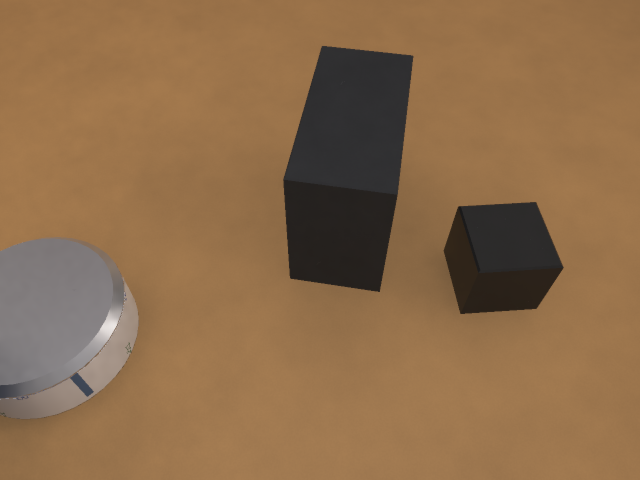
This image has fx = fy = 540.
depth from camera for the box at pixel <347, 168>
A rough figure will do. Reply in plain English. Roughly 239 mm from the viewpoint.
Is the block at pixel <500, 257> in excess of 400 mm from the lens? no
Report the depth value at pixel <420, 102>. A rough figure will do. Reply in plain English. About 392 mm from the camera.
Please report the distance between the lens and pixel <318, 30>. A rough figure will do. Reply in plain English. Pixel <318, 30> sits about 446 mm away.
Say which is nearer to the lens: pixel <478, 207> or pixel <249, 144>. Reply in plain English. Pixel <478, 207> sits closer.
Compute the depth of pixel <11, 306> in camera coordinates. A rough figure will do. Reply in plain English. Somewhere near 249 mm.
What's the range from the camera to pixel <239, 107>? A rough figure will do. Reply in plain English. Roughly 387 mm from the viewpoint.
